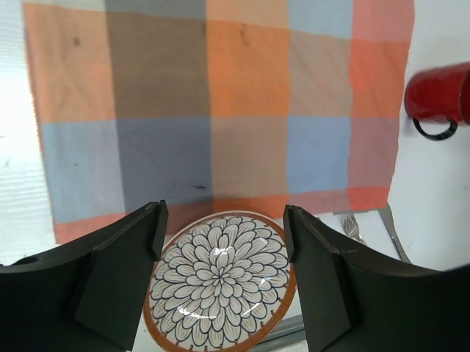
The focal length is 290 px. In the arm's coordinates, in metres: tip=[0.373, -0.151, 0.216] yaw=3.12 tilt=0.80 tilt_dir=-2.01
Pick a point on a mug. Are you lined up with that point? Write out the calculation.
Mug: pixel (438, 92)
Where the gripper would land, going straight down: (163, 166)
Error right in the image ≈ 0.370 m
Error up in the image ≈ 0.097 m
Image right, in the arm's axes = (cos(yaw), sin(yaw)) = (cos(3.12), sin(3.12)) = (-1.000, 0.022)
Image up, in the arm's axes = (-sin(yaw), cos(yaw)) = (-0.022, -1.000)
Move = error right * image right + error up * image up = 0.370 * (-1.000, 0.022) + 0.097 * (-0.022, -1.000) = (-0.372, -0.089) m
Target = tip + move = (0.373, -0.151) + (-0.372, -0.089) = (0.001, -0.240) m
Distance to move = sqrt((-0.372)^2 + (-0.089)^2) = 0.382 m
Lined up (within 0.02 m)? 0.382 >= 0.02, so no
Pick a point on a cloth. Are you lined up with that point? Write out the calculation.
Cloth: pixel (208, 106)
Where the gripper would land, going straight down: (163, 166)
Error right in the image ≈ 0.051 m
Error up in the image ≈ 0.067 m
Image right, in the arm's axes = (cos(yaw), sin(yaw)) = (cos(3.12), sin(3.12)) = (-1.000, 0.022)
Image up, in the arm's axes = (-sin(yaw), cos(yaw)) = (-0.022, -1.000)
Move = error right * image right + error up * image up = 0.051 * (-1.000, 0.022) + 0.067 * (-0.022, -1.000) = (-0.052, -0.066) m
Target = tip + move = (0.373, -0.151) + (-0.052, -0.066) = (0.321, -0.217) m
Distance to move = sqrt((-0.052)^2 + (-0.066)^2) = 0.084 m
Lined up (within 0.02 m)? 0.084 >= 0.02, so no
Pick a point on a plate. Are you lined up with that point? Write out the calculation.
Plate: pixel (222, 285)
Where the gripper would land, going straight down: (163, 166)
Error right in the image ≈ 0.074 m
Error up in the image ≈ -0.165 m
Image right, in the arm's axes = (cos(yaw), sin(yaw)) = (cos(3.12), sin(3.12)) = (-1.000, 0.022)
Image up, in the arm's axes = (-sin(yaw), cos(yaw)) = (-0.022, -1.000)
Move = error right * image right + error up * image up = 0.074 * (-1.000, 0.022) + (-0.165) * (-0.022, -1.000) = (-0.070, 0.167) m
Target = tip + move = (0.373, -0.151) + (-0.070, 0.167) = (0.303, 0.016) m
Distance to move = sqrt((-0.070)^2 + 0.167^2) = 0.181 m
Lined up (within 0.02 m)? 0.181 >= 0.02, so no
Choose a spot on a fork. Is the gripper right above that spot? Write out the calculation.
Fork: pixel (349, 225)
Where the gripper would land, going straight down: (163, 166)
Error right in the image ≈ 0.290 m
Error up in the image ≈ -0.108 m
Image right, in the arm's axes = (cos(yaw), sin(yaw)) = (cos(3.12), sin(3.12)) = (-1.000, 0.022)
Image up, in the arm's axes = (-sin(yaw), cos(yaw)) = (-0.022, -1.000)
Move = error right * image right + error up * image up = 0.290 * (-1.000, 0.022) + (-0.108) * (-0.022, -1.000) = (-0.288, 0.114) m
Target = tip + move = (0.373, -0.151) + (-0.288, 0.114) = (0.085, -0.037) m
Distance to move = sqrt((-0.288)^2 + 0.114^2) = 0.310 m
Lined up (within 0.02 m)? 0.310 >= 0.02, so no
